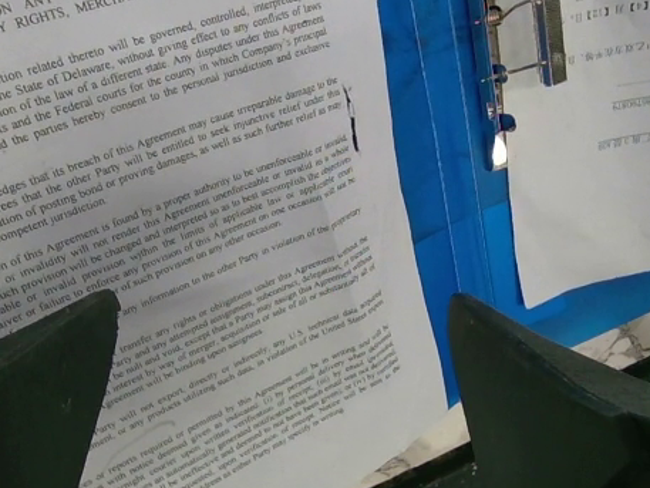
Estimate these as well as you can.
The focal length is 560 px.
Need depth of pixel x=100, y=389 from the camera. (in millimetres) around 135 mm
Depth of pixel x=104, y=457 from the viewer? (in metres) around 0.207 m
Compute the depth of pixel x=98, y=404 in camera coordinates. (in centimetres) around 13.4 cm
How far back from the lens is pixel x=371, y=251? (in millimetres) around 237 mm
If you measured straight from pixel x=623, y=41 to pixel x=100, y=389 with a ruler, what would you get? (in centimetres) around 27.6 cm
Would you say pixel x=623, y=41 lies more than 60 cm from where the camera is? no
